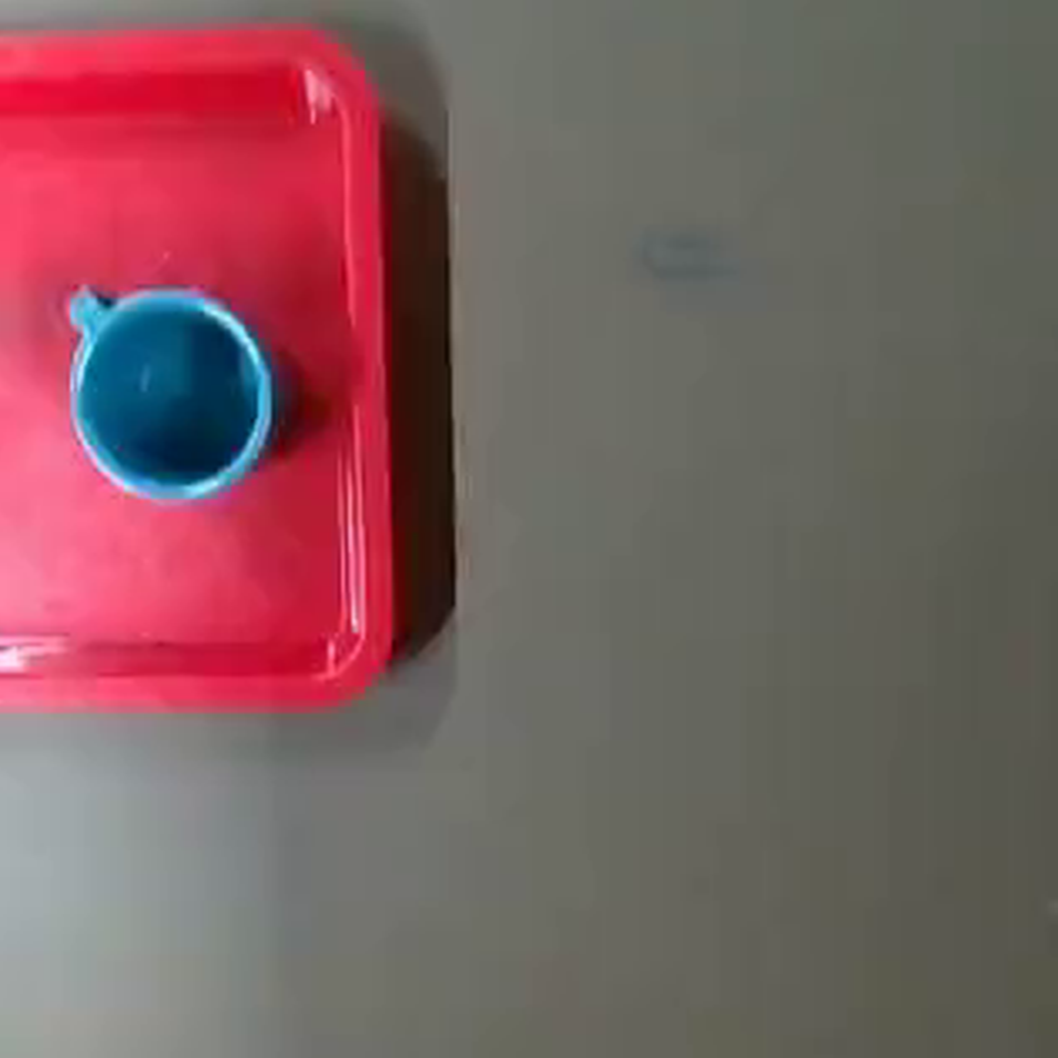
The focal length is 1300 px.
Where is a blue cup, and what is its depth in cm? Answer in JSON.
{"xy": [172, 376], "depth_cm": 53.4}
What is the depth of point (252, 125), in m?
0.52
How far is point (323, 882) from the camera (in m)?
0.59
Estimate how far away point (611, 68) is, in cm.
50.8
